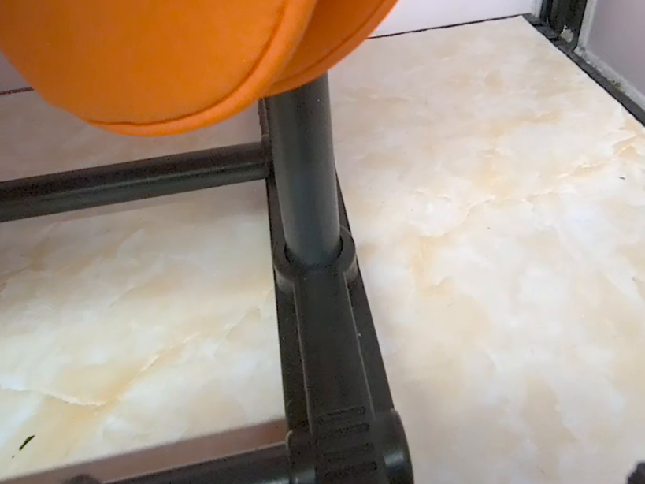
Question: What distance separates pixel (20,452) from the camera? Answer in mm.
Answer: 218 millimetres.

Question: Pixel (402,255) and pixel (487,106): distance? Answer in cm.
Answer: 15.0 centimetres.

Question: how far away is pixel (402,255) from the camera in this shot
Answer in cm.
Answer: 26.6 centimetres.

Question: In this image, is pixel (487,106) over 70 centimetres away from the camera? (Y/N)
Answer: N.

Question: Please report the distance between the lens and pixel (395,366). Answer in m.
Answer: 0.224 metres.

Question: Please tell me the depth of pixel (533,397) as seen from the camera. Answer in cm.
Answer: 21.0 centimetres.

